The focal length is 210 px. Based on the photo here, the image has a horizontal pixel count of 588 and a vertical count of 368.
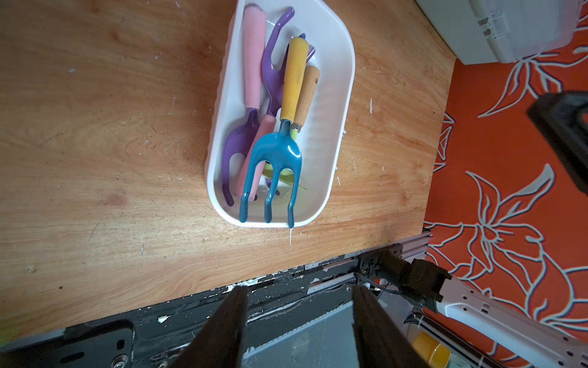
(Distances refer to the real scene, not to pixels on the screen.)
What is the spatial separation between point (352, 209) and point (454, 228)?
47.4cm

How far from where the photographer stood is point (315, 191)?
0.294 meters

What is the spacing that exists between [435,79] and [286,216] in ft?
1.893

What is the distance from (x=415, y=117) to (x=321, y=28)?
1.277 feet

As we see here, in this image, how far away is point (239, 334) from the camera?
0.087m

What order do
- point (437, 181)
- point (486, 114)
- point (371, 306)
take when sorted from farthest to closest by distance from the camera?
point (437, 181), point (486, 114), point (371, 306)

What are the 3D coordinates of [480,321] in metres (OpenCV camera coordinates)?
(0.327, 0.239, 0.365)

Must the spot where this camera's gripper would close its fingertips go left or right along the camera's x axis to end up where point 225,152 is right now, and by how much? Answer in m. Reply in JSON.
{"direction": "left", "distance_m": 0.086}

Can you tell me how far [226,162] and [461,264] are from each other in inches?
30.82

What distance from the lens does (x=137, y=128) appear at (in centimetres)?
20.2

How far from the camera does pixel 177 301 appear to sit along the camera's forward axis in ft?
0.830

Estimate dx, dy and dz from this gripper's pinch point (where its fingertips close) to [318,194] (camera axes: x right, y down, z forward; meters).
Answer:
(0.030, -0.029, 0.194)

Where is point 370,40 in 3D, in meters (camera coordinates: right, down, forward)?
(0.136, -0.239, 0.381)

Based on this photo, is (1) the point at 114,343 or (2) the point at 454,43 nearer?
(1) the point at 114,343

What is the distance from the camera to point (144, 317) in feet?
0.770

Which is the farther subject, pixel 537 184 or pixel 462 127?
pixel 462 127

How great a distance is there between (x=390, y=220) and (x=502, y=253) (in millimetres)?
352

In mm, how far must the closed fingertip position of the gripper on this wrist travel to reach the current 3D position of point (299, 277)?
301

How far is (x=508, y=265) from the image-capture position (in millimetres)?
567

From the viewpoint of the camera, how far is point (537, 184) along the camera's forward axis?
20.77 inches

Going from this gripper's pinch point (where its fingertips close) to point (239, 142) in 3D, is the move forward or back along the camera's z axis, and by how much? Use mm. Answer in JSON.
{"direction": "forward", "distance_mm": 155}

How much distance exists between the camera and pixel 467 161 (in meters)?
0.647

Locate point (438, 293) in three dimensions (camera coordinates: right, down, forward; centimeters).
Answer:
(28.8, 22.0, 41.8)

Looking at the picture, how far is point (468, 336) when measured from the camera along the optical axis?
0.640 meters

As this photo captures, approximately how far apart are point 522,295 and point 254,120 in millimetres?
798

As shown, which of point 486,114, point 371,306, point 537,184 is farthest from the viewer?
point 486,114
